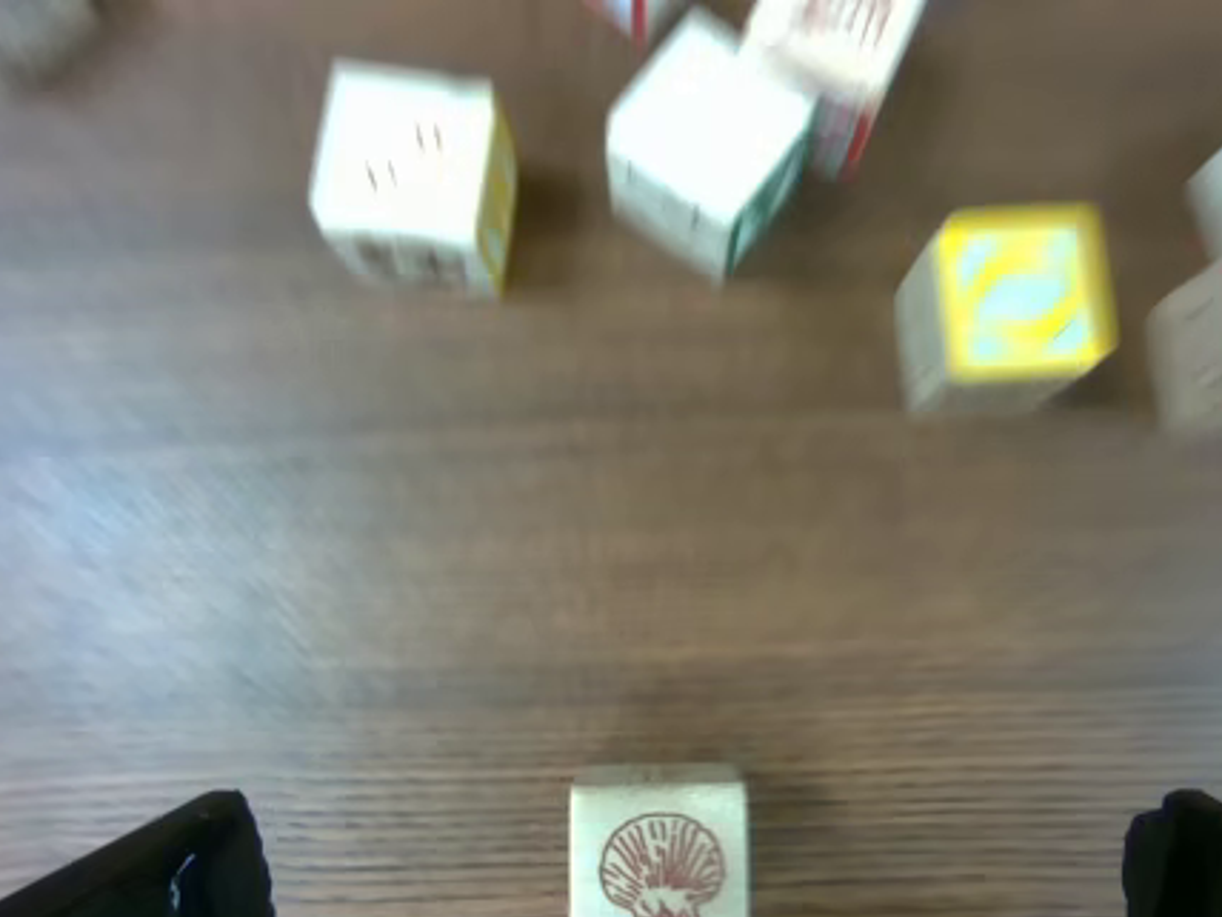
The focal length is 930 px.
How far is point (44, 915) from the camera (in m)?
0.07
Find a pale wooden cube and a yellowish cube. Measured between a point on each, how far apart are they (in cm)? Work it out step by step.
Pale wooden cube: at (706, 118), depth ≈ 17.4 cm
Yellowish cube: at (1006, 318), depth ≈ 17.1 cm
Gap across the image ≈ 6.7 cm
Depth gap = 17.4 - 17.1 = 0.3 cm
Straight-line distance = sqrt(gap across the image^2 + depth gap^2) = sqrt(6.7^2 + 0.3^2) = 6.7 cm
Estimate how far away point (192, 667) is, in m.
0.18
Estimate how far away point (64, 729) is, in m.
0.18
